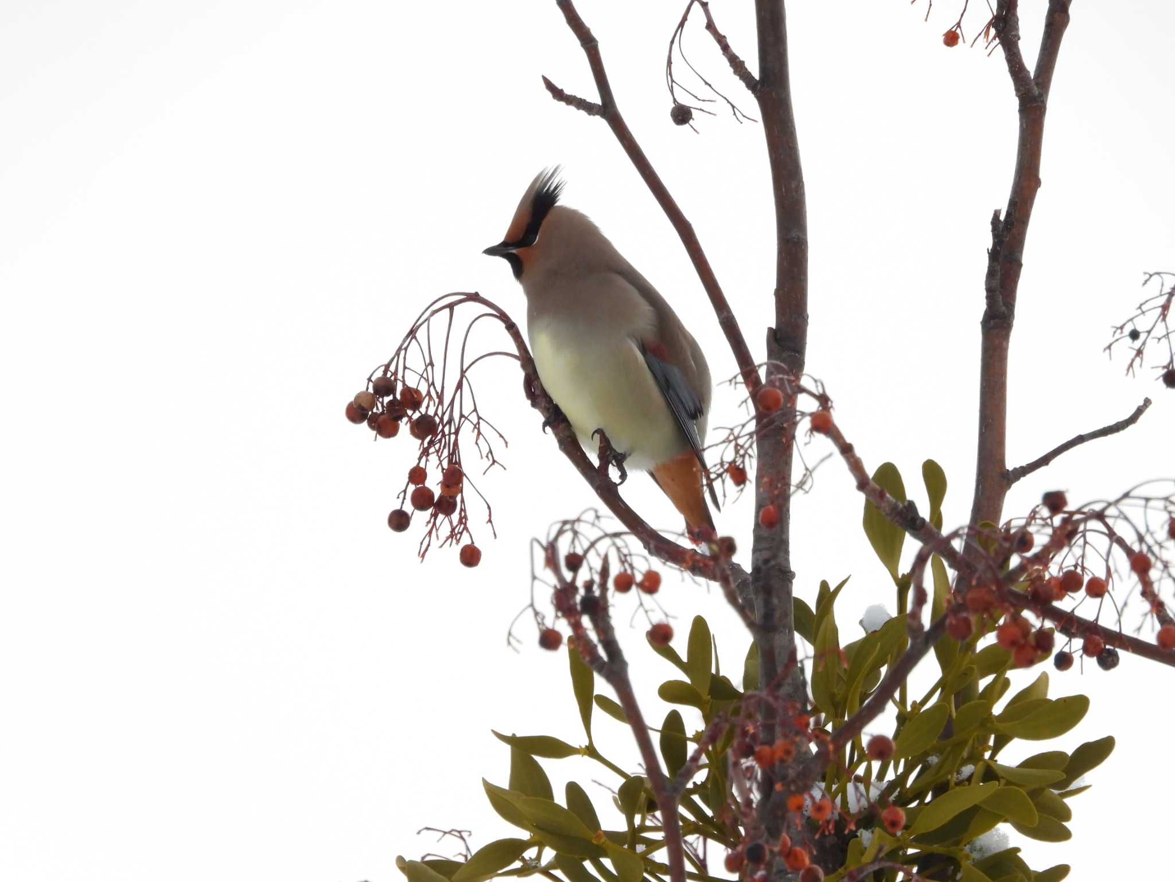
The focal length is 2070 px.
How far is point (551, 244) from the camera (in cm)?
88.0
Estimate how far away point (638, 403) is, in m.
0.842
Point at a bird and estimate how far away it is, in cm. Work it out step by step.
Location: (613, 347)
Edge pixels: (524, 195), (711, 534)
Apparent size = √((711 - 524)² + (534 - 195)²) = 387 px
True size ≈ 16.0 cm
Depth = focal length × true size / apparent size = 2070 × 16.0 / 387 = 85.6 cm
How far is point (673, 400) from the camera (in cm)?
85.3
